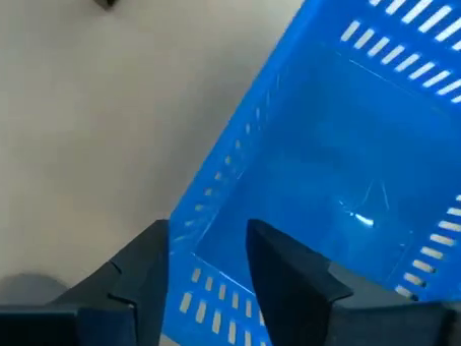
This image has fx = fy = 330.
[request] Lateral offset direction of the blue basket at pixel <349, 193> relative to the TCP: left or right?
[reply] right
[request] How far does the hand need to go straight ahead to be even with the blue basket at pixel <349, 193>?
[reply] approximately 6.0 cm
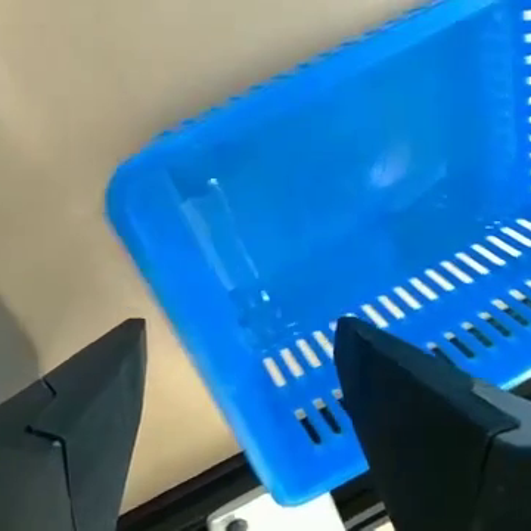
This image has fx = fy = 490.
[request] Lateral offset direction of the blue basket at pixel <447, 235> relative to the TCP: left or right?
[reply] right
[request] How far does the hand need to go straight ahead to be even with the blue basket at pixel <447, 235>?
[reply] approximately 8.6 cm
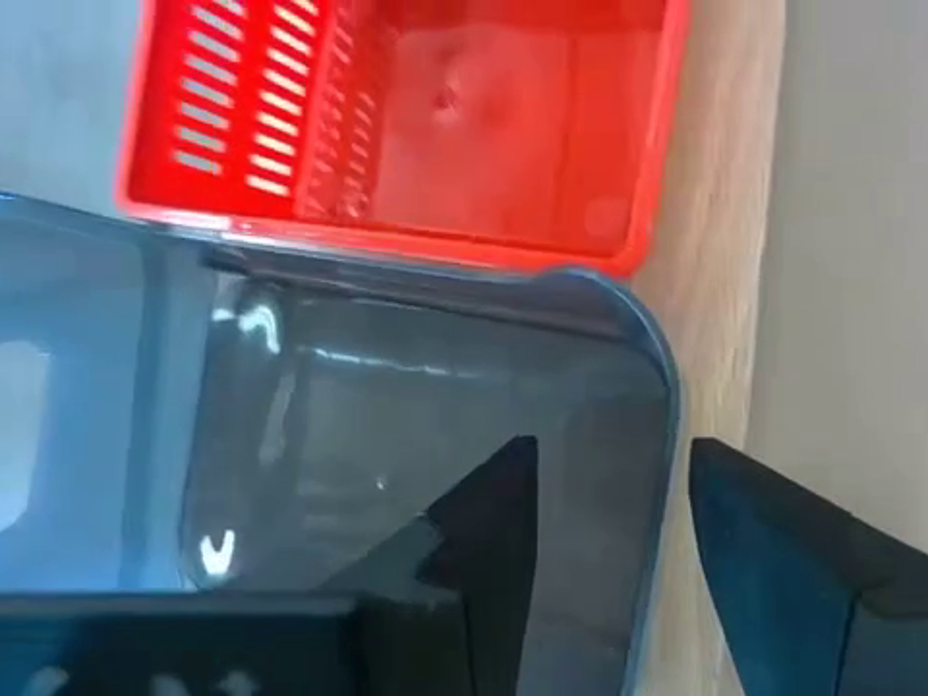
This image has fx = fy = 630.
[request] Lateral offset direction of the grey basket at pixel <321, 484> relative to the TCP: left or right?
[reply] left
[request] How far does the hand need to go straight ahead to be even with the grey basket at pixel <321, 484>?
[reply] approximately 12.7 cm
